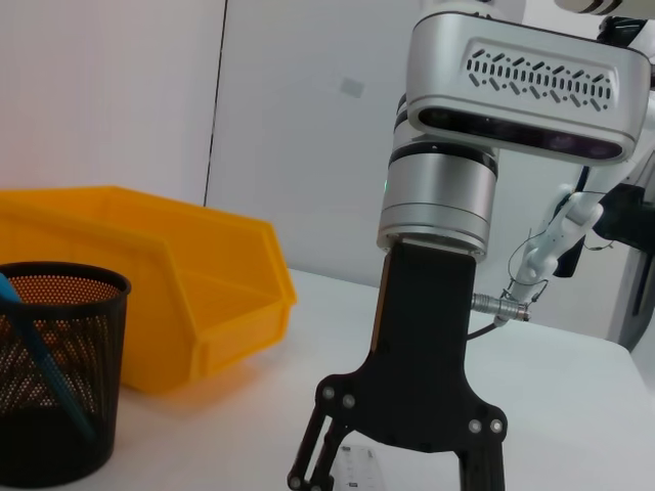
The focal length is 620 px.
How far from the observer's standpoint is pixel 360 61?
836mm

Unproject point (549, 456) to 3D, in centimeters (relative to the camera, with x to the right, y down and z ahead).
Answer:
(16.4, 15.1, 45.5)

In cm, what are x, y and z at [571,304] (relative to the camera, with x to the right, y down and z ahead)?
(92.2, 20.7, 231.6)

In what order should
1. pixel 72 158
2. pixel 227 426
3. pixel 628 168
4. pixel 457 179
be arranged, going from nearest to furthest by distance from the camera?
1. pixel 457 179
2. pixel 227 426
3. pixel 72 158
4. pixel 628 168

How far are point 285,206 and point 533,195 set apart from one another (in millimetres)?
1596

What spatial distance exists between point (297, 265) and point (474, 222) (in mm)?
663

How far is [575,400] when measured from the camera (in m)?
0.56

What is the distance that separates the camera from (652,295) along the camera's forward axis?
188.1 cm

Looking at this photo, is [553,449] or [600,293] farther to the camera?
[600,293]

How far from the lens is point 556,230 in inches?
72.74

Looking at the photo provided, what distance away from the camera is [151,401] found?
446 millimetres

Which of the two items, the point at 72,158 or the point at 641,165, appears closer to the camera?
the point at 72,158

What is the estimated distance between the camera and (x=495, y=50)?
8.47 inches

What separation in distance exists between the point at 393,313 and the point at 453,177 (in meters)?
0.06

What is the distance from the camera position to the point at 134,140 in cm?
73.5

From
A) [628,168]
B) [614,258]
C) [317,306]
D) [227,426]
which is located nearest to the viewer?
[227,426]

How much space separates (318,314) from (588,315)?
1891 millimetres

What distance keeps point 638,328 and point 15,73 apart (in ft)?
6.16

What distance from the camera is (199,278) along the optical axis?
56.0 centimetres

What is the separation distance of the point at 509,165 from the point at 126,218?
6.249ft

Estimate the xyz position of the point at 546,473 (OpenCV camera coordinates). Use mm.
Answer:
(154, 154, 431)

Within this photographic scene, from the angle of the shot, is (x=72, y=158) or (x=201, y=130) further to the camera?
(x=201, y=130)

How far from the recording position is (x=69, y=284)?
38.9 centimetres
